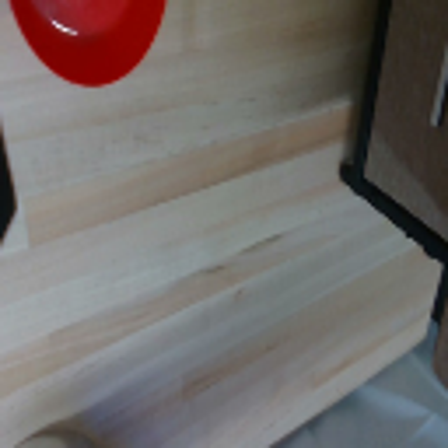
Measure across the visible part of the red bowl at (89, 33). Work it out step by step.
Actual size ≈ 8.3 cm
Edge pixels: (29, 43), (148, 43)
Size in pixels = 148 − 29 = 119 px
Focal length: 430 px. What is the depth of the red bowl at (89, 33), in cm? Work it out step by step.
Depth = focal length × actual size ÷ size in pixels = 430 × 8.3 ÷ 119 = 30.0 cm
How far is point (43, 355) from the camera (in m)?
0.406
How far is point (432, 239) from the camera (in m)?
0.471
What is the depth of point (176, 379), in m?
0.510
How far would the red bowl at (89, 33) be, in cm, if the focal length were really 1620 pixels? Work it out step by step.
Depth = focal length × actual size ÷ size in pixels = 1620 × 8.3 ÷ 119 = 113.0 cm
